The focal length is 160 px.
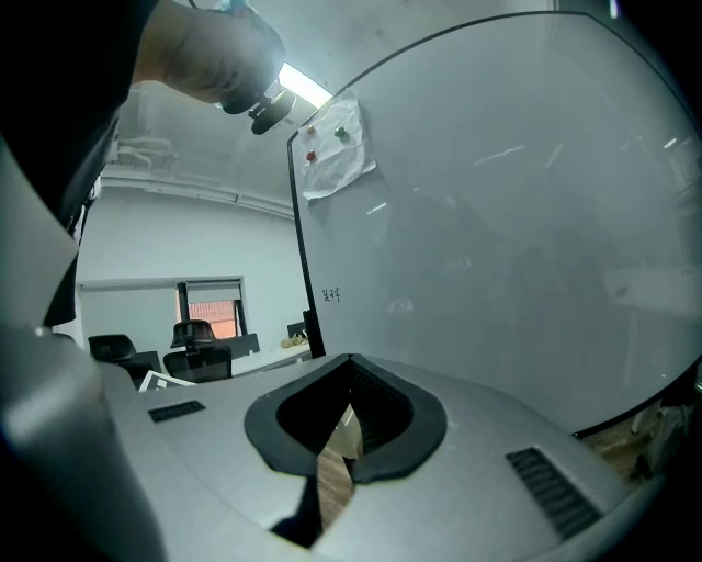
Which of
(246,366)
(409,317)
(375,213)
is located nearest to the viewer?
(409,317)

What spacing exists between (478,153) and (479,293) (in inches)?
8.04

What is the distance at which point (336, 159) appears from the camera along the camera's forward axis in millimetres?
327

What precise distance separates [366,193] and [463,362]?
32.2cm

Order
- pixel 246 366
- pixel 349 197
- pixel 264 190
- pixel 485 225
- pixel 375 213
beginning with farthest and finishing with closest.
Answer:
pixel 264 190 > pixel 246 366 > pixel 349 197 > pixel 375 213 > pixel 485 225

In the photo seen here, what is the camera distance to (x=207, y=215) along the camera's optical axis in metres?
1.840

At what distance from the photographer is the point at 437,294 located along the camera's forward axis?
22.4 centimetres

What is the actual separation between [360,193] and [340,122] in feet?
0.739

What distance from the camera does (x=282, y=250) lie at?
262.0cm

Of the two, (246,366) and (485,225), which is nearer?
(485,225)

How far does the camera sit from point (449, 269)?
0.213m

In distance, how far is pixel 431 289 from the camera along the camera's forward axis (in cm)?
22.9

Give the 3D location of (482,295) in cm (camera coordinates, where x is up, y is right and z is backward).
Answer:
(-2.6, 17.5, -18.8)

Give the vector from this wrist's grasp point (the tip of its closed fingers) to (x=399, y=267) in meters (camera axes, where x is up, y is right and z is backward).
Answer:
(0.068, 0.084, -0.150)

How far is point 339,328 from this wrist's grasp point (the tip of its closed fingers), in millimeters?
236

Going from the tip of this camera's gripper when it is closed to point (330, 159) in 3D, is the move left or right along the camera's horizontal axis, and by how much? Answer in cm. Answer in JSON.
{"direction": "left", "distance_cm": 4.1}

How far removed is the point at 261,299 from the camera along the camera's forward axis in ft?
7.260

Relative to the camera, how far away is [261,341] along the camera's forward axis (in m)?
2.051

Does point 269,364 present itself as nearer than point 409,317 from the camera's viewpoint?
No

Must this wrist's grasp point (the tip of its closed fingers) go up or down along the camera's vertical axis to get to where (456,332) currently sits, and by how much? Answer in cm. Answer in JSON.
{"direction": "down", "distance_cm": 2.6}

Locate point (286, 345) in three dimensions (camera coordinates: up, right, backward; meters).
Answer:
(-0.867, -0.815, -1.927)

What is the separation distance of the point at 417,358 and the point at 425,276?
133mm

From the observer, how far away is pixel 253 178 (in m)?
2.310

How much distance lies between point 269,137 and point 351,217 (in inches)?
101.86

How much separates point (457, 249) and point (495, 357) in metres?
0.161

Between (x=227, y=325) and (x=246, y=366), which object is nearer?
(x=246, y=366)

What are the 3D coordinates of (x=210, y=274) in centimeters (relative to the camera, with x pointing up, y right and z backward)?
(2.0, -183.9, -177.4)
